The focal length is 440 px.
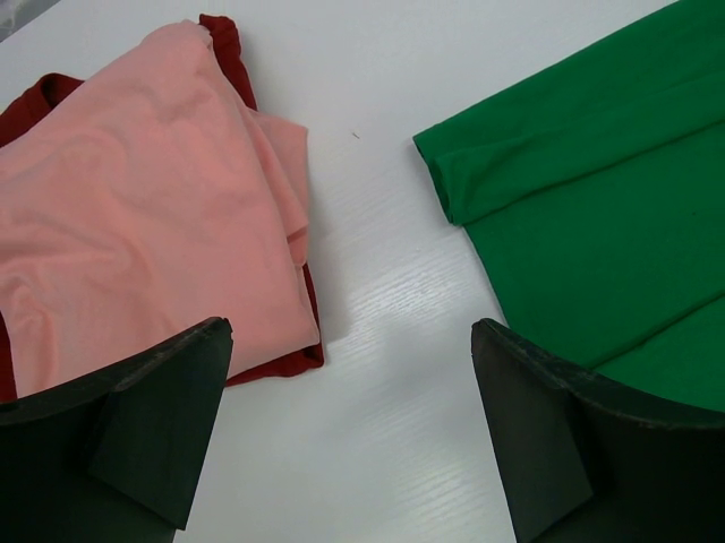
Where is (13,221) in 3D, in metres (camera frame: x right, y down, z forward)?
(-0.227, -0.037, 0.282)

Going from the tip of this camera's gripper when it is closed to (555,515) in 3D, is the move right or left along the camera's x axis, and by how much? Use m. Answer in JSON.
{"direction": "right", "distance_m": 0.042}

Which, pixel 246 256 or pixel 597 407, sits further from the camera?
pixel 246 256

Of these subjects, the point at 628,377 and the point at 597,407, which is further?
the point at 628,377

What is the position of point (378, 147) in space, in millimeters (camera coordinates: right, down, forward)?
(9, -91, 310)

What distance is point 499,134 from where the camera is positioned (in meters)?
0.288

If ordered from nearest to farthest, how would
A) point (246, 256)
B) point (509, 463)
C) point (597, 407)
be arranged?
point (597, 407) < point (509, 463) < point (246, 256)

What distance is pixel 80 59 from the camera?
0.369m

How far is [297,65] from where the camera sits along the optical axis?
328 millimetres

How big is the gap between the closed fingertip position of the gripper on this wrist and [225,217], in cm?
14.5

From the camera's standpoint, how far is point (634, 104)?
0.271m

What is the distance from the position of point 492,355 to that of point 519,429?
25 mm

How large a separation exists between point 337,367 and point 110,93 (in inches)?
9.05

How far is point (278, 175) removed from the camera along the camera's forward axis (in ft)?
0.903

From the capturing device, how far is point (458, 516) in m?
0.278

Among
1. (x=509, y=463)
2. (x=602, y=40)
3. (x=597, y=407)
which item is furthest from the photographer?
(x=602, y=40)

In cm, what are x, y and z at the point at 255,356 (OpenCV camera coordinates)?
(-6.6, 4.7, 26.4)

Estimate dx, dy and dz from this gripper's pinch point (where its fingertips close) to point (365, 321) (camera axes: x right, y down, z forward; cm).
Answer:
(0.6, 1.4, 15.1)

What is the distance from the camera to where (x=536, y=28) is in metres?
0.294

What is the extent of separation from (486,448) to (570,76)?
24.4cm

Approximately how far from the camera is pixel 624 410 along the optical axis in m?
0.070

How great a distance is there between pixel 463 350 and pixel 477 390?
2.7cm

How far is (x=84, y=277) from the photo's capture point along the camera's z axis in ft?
0.947

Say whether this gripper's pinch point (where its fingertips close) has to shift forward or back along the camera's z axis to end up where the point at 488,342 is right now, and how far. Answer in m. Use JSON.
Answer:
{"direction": "back", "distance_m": 0.022}

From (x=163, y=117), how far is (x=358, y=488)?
0.265 m

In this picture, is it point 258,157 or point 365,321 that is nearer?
point 258,157

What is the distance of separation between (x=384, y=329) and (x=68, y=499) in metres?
0.235
